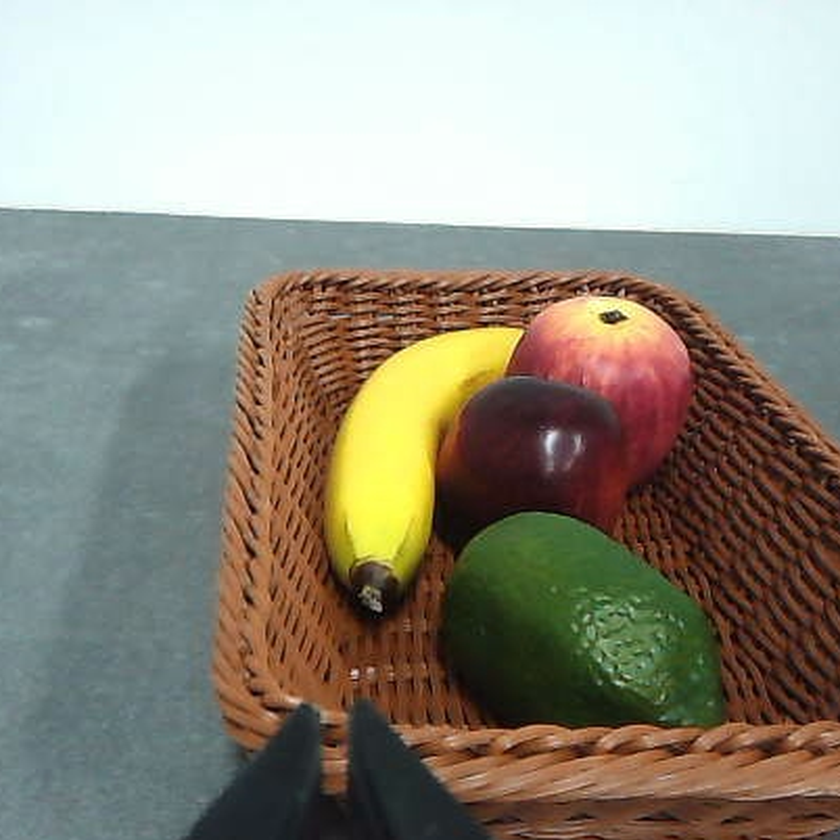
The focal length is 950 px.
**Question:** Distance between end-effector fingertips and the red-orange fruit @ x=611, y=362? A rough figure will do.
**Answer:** 24 centimeters

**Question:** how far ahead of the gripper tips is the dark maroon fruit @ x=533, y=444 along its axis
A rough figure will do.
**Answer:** 18 centimeters

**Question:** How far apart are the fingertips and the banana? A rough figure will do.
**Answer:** 20 centimeters

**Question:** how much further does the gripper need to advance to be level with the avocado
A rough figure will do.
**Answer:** 11 centimeters

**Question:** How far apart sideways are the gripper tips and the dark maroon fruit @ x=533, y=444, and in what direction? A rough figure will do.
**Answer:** 6 centimeters right

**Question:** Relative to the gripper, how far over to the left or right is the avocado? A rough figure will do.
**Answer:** 6 centimeters right

